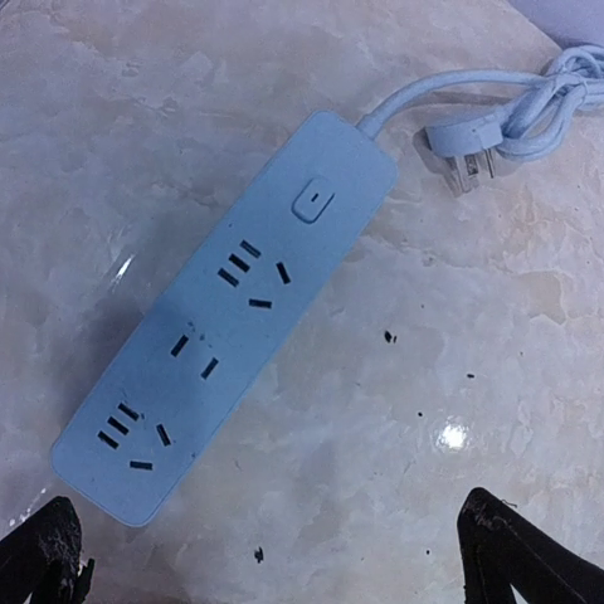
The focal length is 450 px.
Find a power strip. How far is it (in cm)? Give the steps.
Pixel: (238, 298)
Endpoints: (176, 279), (275, 351)
Apparent size = sqrt((275 - 176)**2 + (351 - 279)**2) = 122 px
Actual size ~ 4.2 cm
Distance = focal length * actual size / apparent size = 450 * 4.2 / 122 = 15.5 cm
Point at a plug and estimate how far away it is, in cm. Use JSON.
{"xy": [464, 139], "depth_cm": 17.5}
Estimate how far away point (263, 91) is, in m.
0.191
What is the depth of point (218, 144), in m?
0.185
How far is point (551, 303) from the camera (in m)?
0.211
